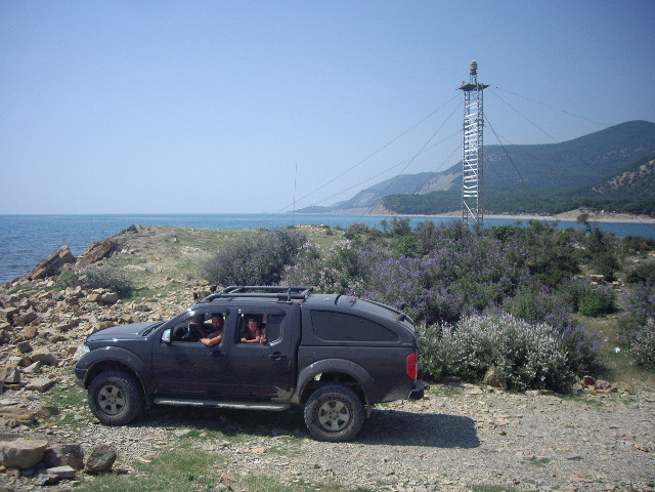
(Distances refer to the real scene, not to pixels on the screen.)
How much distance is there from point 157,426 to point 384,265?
8.50m

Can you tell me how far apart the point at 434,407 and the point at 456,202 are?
65.2 meters

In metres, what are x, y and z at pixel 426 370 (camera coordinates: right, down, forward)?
(1.93, 2.43, 9.87)

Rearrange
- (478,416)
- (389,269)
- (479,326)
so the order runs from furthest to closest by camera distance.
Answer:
(389,269) → (479,326) → (478,416)

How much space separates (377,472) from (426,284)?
8159 millimetres

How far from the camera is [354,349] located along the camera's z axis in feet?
22.4

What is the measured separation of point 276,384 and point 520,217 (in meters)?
46.7

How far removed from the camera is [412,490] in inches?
214

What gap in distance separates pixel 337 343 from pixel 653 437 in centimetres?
476

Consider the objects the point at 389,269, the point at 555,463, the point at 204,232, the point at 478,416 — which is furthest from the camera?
the point at 204,232

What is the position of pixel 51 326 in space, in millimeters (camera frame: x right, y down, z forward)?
(-7115, 2072, 13008)

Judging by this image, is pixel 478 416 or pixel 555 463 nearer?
pixel 555 463

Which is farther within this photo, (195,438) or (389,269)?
(389,269)

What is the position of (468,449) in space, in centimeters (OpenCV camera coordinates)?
(187, 270, 670)

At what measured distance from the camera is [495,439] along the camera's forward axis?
7.09m

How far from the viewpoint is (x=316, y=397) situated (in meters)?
6.71

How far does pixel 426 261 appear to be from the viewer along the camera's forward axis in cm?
1464

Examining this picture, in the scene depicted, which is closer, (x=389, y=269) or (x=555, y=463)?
(x=555, y=463)

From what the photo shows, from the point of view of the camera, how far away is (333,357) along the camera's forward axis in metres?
6.82

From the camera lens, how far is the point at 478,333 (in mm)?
10164

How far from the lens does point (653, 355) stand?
34.0ft

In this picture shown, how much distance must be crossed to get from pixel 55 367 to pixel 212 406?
500cm

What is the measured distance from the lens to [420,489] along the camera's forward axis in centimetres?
545
